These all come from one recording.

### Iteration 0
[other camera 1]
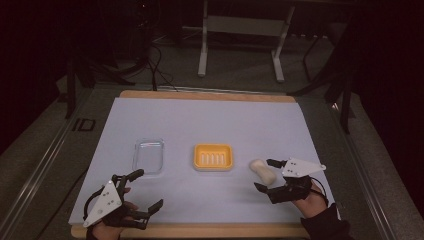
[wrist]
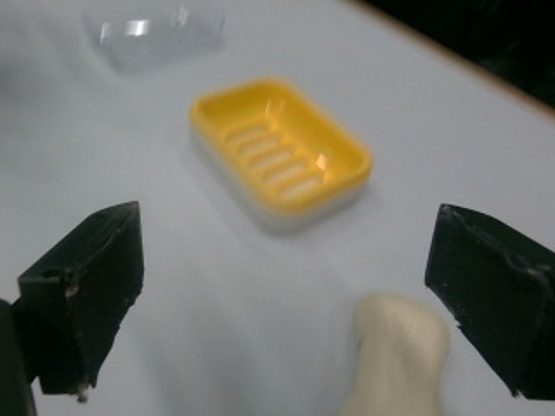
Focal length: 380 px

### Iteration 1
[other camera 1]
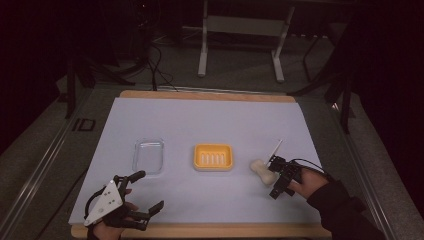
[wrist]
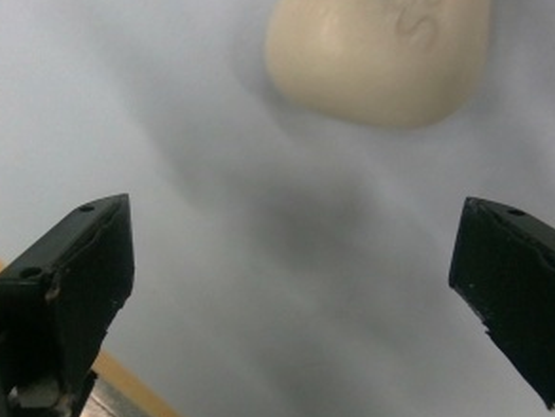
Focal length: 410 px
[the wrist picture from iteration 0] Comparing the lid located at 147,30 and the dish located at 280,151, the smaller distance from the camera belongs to the dish.
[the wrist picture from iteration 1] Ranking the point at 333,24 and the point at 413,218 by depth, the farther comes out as the point at 413,218.
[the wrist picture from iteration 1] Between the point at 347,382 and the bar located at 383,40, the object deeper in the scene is the point at 347,382.
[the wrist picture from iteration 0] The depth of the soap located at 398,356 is 19.0 cm.
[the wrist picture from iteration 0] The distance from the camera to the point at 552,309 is 6.4 cm.
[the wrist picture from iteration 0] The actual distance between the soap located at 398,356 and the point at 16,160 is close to 29.0 cm.
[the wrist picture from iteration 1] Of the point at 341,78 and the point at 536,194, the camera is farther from the point at 536,194.
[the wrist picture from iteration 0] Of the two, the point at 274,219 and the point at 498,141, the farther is the point at 498,141.
